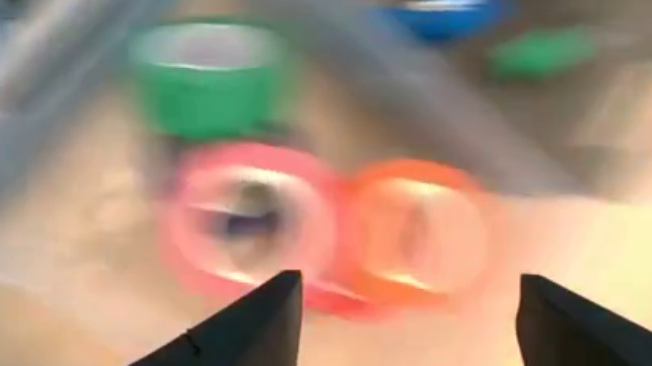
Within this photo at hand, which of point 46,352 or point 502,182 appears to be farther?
point 502,182

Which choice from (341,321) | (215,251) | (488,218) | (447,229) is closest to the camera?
(215,251)

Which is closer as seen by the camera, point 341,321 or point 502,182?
point 341,321

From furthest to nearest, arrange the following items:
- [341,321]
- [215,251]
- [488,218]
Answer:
1. [488,218]
2. [341,321]
3. [215,251]

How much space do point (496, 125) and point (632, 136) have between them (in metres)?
0.094

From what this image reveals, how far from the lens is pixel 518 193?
0.268 m

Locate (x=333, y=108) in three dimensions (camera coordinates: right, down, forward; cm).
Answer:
(0.4, -3.5, 24.6)

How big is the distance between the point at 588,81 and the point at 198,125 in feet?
0.717

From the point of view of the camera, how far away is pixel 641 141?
292 millimetres

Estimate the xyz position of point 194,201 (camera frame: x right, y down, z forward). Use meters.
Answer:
(-0.044, 0.006, 0.175)

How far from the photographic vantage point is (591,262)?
27.5 cm

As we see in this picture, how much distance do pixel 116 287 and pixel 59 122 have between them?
7.1 cm

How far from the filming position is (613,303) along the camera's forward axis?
27.5 cm

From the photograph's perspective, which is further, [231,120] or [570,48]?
[570,48]

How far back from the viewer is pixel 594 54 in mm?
290

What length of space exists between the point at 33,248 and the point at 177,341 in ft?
0.549

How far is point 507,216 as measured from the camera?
0.265 metres

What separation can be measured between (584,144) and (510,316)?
10.7cm

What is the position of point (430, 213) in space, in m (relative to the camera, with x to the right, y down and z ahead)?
(0.042, 0.012, 0.202)

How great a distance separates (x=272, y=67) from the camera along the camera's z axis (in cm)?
23.9

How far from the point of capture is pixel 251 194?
0.181m

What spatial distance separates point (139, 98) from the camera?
225 mm

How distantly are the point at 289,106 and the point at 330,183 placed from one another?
0.067 metres
